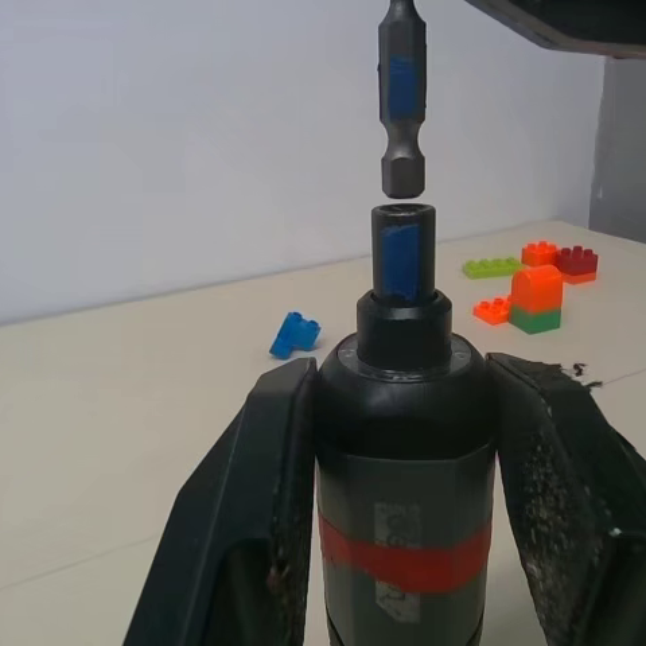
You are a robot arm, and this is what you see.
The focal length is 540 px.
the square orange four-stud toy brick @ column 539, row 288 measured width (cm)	4
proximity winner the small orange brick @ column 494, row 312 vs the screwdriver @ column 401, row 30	screwdriver
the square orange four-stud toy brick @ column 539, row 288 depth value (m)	0.45
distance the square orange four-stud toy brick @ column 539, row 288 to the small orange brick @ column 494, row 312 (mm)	49
